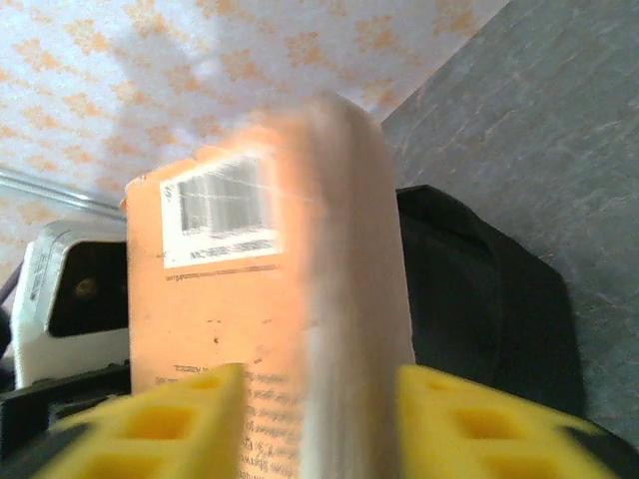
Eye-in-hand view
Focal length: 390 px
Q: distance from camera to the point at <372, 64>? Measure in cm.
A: Roughly 52.3 cm from the viewpoint.
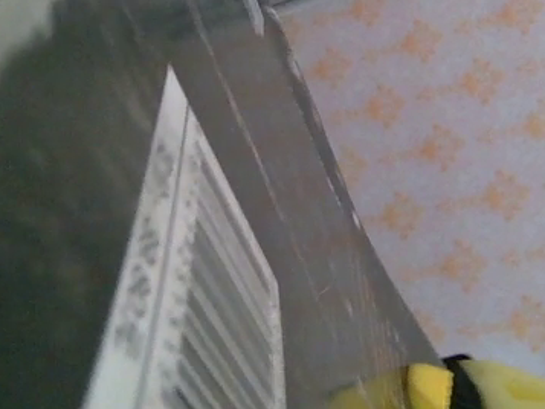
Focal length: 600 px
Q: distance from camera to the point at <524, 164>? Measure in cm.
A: Roughly 65.1 cm from the viewpoint.
